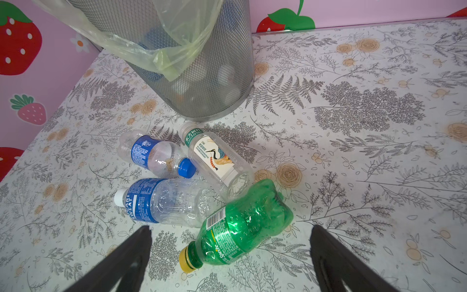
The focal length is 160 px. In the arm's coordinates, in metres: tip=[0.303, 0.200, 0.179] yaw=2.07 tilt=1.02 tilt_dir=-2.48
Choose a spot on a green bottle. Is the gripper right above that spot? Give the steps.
Green bottle: at (255, 217)
Going straight down, the gripper lands at: (253, 240)
Gap right in the image ≈ 0.006 m
Gap up in the image ≈ 0.022 m
Image right, in the arm's axes = (cos(yaw), sin(yaw)) = (cos(2.07), sin(2.07)) = (-0.479, 0.878)
Image up, in the arm's axes = (-sin(yaw), cos(yaw)) = (-0.878, -0.479)
Move = gap right * image right + gap up * image up = 0.006 * (-0.479, 0.878) + 0.022 * (-0.878, -0.479) = (-0.022, -0.005) m
Target = tip + move = (0.303, 0.200) + (-0.022, -0.005) = (0.281, 0.195) m
Distance to move = sqrt((-0.022)^2 + (-0.005)^2) = 0.023 m
Lined up (within 0.02 m)? 0.023 >= 0.02, so no
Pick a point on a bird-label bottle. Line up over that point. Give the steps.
Bird-label bottle: at (224, 168)
Going straight down, the gripper lands at: (253, 240)
Gap right in the image ≈ -0.030 m
Gap up in the image ≈ 0.079 m
Image right, in the arm's axes = (cos(yaw), sin(yaw)) = (cos(2.07), sin(2.07)) = (-0.479, 0.878)
Image up, in the arm's axes = (-sin(yaw), cos(yaw)) = (-0.878, -0.479)
Move = gap right * image right + gap up * image up = -0.030 * (-0.479, 0.878) + 0.079 * (-0.878, -0.479) = (-0.055, -0.064) m
Target = tip + move = (0.303, 0.200) + (-0.055, -0.064) = (0.248, 0.136) m
Distance to move = sqrt((-0.055)^2 + (-0.064)^2) = 0.084 m
Lined up to begin with (within 0.02 m)? 0.084 >= 0.02, so no
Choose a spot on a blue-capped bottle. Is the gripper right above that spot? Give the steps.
Blue-capped bottle: at (158, 155)
Going straight down, the gripper lands at: (253, 240)
Gap right in the image ≈ -0.151 m
Gap up in the image ≈ 0.119 m
Image right, in the arm's axes = (cos(yaw), sin(yaw)) = (cos(2.07), sin(2.07)) = (-0.479, 0.878)
Image up, in the arm's axes = (-sin(yaw), cos(yaw)) = (-0.878, -0.479)
Move = gap right * image right + gap up * image up = -0.151 * (-0.479, 0.878) + 0.119 * (-0.878, -0.479) = (-0.032, -0.190) m
Target = tip + move = (0.303, 0.200) + (-0.032, -0.190) = (0.271, 0.010) m
Distance to move = sqrt((-0.032)^2 + (-0.190)^2) = 0.193 m
Lined up (within 0.02 m)? 0.193 >= 0.02, so no
